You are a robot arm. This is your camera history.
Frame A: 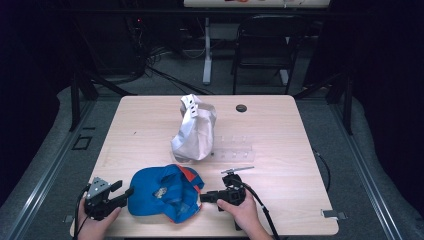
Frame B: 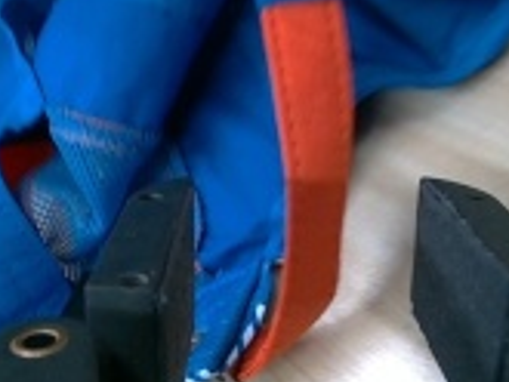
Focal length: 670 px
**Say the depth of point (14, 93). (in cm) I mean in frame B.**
22.2 cm.

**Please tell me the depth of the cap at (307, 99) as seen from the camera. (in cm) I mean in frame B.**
12.1 cm.

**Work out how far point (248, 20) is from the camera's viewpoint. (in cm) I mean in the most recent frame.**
16.6 cm.

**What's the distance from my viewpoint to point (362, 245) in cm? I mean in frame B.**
13.9 cm.

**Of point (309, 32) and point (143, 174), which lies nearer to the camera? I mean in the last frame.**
Point (309, 32).

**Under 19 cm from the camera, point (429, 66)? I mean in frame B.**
Yes.

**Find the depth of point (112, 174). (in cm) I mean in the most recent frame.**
16.5 cm.

